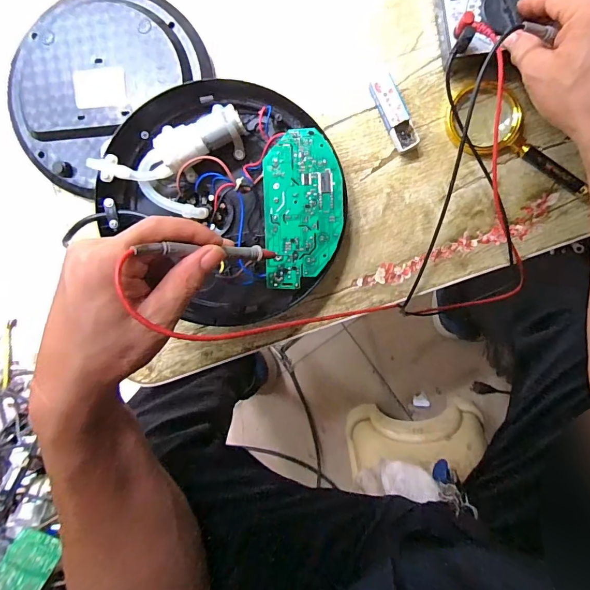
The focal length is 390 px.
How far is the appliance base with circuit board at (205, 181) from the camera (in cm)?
37.4
